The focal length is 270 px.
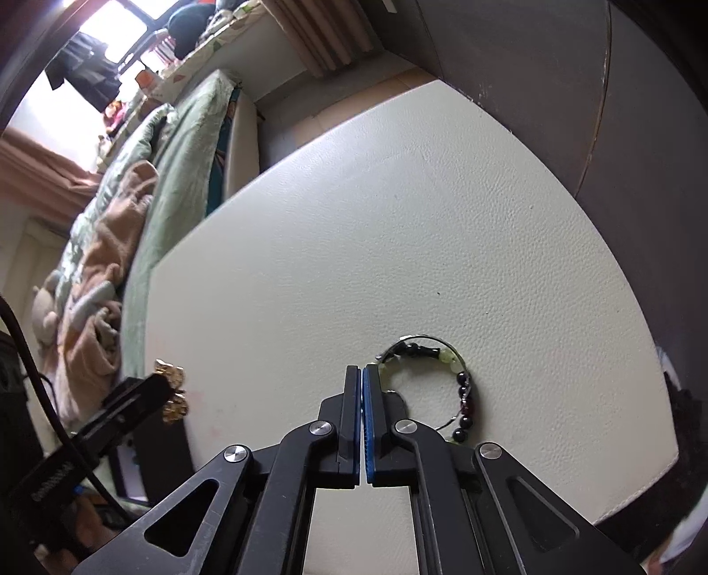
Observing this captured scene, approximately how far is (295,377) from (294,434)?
3.64 inches

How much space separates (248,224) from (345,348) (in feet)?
0.518

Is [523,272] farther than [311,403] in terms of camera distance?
No

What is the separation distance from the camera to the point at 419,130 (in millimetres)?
182

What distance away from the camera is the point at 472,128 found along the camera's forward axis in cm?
16.1

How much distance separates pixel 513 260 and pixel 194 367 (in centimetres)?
25.8

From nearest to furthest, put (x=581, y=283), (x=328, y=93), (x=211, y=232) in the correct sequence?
1. (x=581, y=283)
2. (x=211, y=232)
3. (x=328, y=93)

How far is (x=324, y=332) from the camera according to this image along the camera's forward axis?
166 mm

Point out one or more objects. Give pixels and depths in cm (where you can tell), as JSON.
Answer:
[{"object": "brooch", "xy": [175, 409], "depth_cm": 12.7}, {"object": "bracelet", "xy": [460, 389]}]

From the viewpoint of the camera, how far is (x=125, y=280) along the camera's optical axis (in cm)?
36.4

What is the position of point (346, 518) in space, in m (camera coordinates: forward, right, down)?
(0.123, -0.007, 0.125)

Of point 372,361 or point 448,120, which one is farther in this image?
point 448,120

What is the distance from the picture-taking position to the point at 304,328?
173 millimetres

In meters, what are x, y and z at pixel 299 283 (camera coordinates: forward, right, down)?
(0.186, -0.041, -0.014)

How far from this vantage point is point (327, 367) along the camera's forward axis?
15.8cm

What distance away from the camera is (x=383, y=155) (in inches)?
7.45

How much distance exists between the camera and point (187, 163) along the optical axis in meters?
0.483

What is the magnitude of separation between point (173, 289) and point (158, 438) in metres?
0.171
